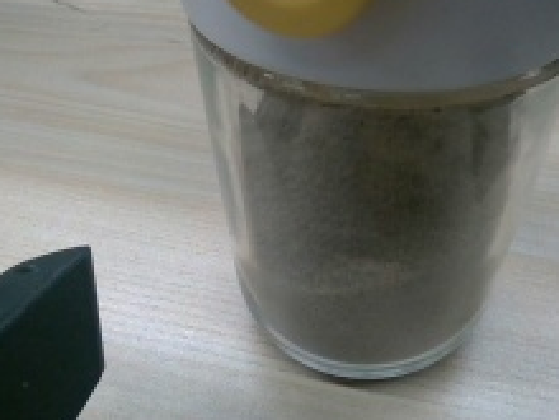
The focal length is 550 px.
Tell me the distance between the camera and the surface at x=72, y=19. Report lengths in centimetres. Digits only. -> 27.2
how far is it the surface at x=382, y=166 to the surface at x=72, y=19
Report lengths in centimetres. Digits only. -> 23.9
As seen in the photo, which lies farther from the camera: the surface at x=235, y=294 or the surface at x=382, y=166? -> surface at x=235, y=294
